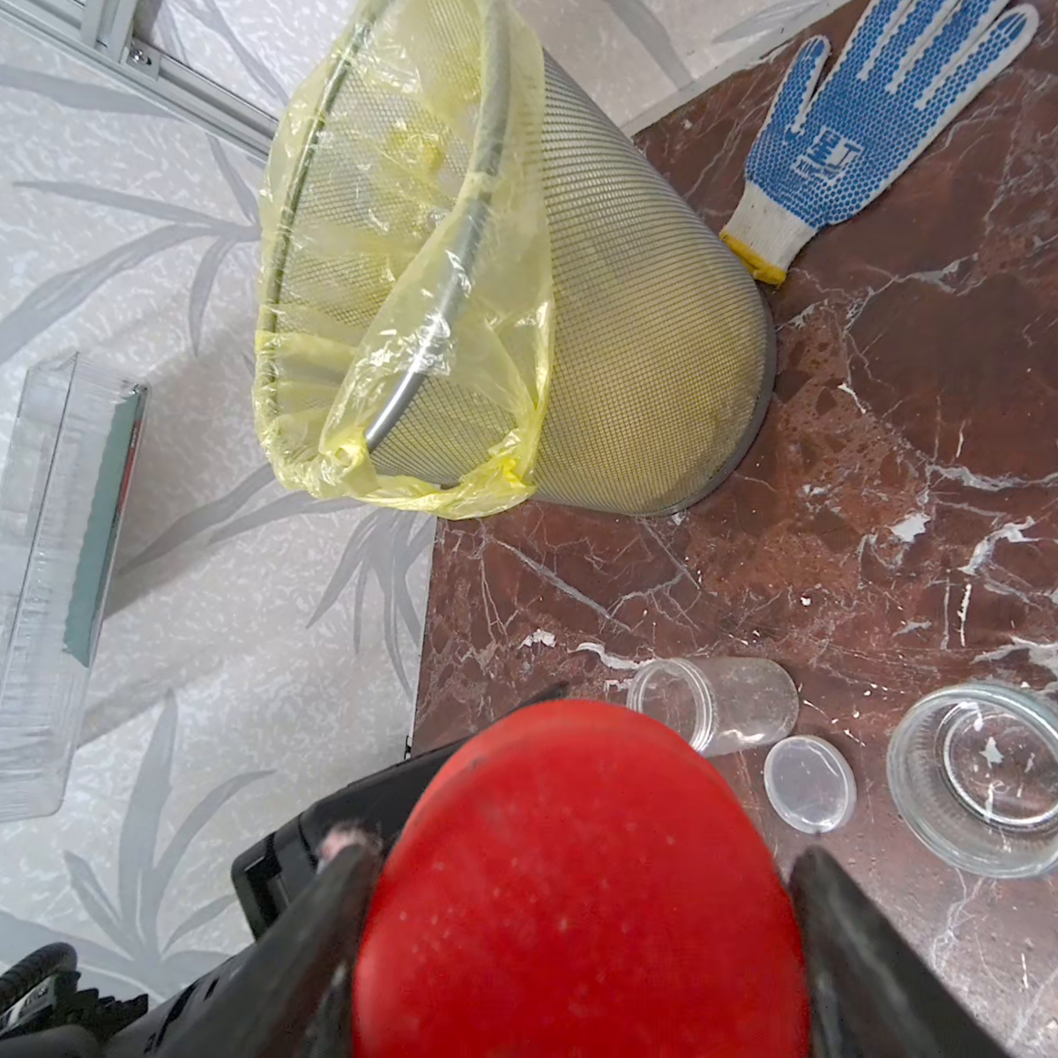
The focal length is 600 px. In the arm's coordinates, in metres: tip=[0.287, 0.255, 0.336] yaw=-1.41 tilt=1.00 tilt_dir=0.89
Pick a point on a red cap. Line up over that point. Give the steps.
Red cap: at (575, 879)
Spot straight below the gripper: (579, 872)
Gap right in the image ≈ 0.017 m
Gap up in the image ≈ 0.006 m
Image right, in the arm's axes = (cos(yaw), sin(yaw)) = (cos(-1.41), sin(-1.41)) = (0.160, -0.987)
Image up, in the arm's axes = (-sin(yaw), cos(yaw)) = (0.987, 0.160)
Move = gap right · image right + gap up · image up = 0.017 · (0.160, -0.987) + 0.006 · (0.987, 0.160) = (0.009, -0.016) m
Target = tip + move = (0.287, 0.255) + (0.009, -0.016) = (0.296, 0.239) m
Length of the move = √(0.009² + (-0.016)²) = 0.018 m
Lined up already (within 0.02 m)? 0.018 < 0.02, so yes
